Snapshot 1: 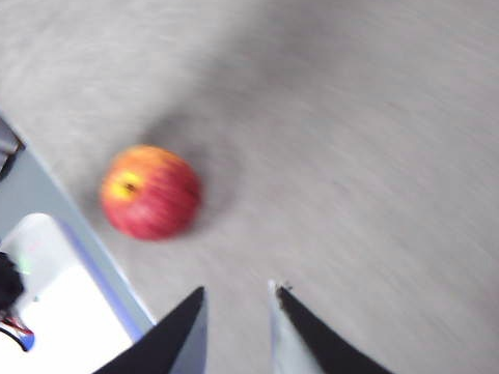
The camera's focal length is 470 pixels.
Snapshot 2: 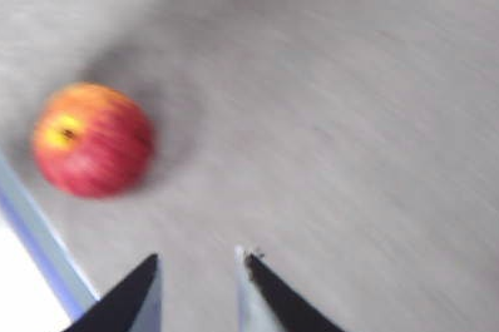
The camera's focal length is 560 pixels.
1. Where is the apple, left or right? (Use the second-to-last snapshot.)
Left.
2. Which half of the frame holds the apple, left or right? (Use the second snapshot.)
Left.
